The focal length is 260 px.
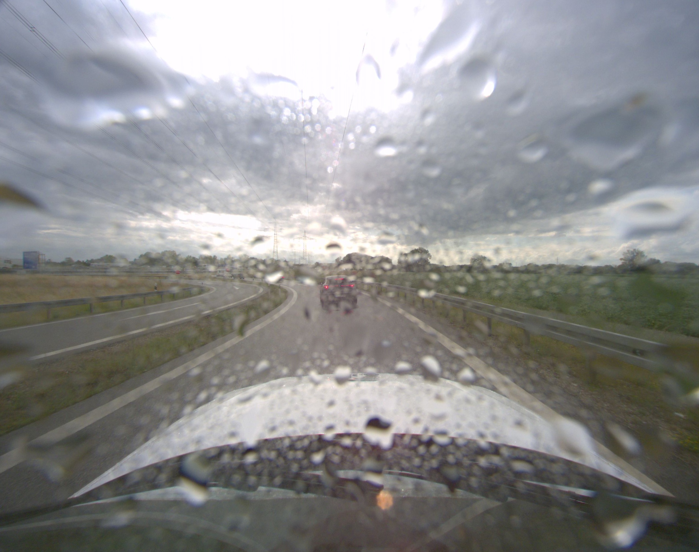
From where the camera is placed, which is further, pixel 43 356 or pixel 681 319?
pixel 681 319

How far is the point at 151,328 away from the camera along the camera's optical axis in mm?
7926

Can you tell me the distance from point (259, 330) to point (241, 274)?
174ft

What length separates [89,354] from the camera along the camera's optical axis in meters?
5.23

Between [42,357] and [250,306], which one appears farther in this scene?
[250,306]

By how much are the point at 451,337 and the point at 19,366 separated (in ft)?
27.2

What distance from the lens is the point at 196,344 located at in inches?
244

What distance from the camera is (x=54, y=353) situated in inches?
212

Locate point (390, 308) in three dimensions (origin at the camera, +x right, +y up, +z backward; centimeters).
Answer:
(147, -139, -1080)

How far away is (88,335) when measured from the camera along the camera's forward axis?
7224mm

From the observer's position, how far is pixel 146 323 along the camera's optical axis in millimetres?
8782

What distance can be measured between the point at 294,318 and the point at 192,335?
146 inches

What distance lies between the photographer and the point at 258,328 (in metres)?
8.16

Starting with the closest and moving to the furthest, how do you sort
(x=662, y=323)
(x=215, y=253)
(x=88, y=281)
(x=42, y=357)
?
(x=42, y=357)
(x=662, y=323)
(x=88, y=281)
(x=215, y=253)

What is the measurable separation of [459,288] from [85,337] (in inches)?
1302

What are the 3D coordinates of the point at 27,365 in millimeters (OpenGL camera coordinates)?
(-5917, -1629, -4733)

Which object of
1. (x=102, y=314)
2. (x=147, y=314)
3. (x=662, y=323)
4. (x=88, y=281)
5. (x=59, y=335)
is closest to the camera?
(x=59, y=335)

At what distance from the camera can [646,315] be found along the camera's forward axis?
13.7m

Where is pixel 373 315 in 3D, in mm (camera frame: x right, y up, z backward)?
(704, -1511, -9738)

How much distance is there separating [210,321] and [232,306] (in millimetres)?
4016

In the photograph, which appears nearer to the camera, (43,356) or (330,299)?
(43,356)

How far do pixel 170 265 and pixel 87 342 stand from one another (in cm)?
4954

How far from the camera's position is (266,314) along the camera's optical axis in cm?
1107
